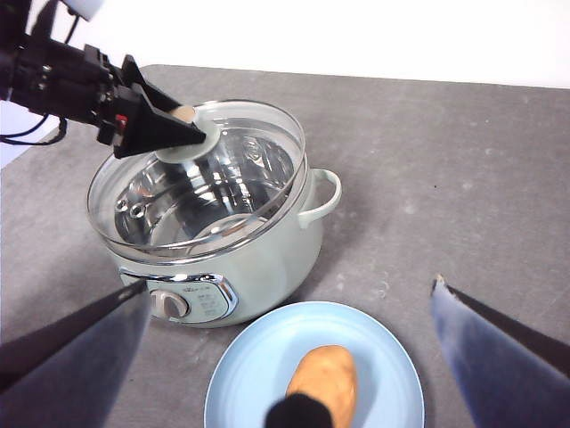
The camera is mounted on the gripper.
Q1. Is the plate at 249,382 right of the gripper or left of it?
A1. Left.

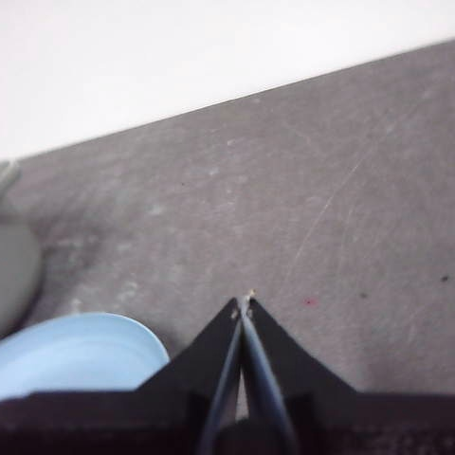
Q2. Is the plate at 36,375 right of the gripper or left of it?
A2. Left.

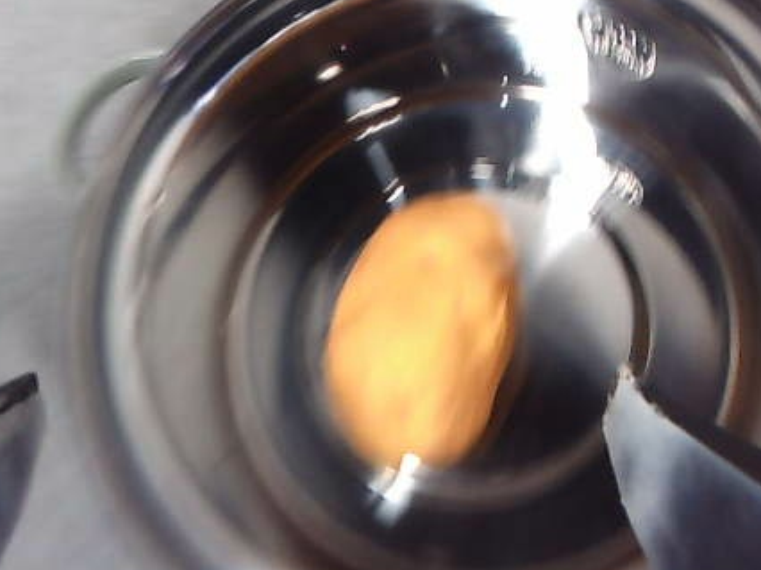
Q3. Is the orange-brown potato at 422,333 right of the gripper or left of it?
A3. Right.

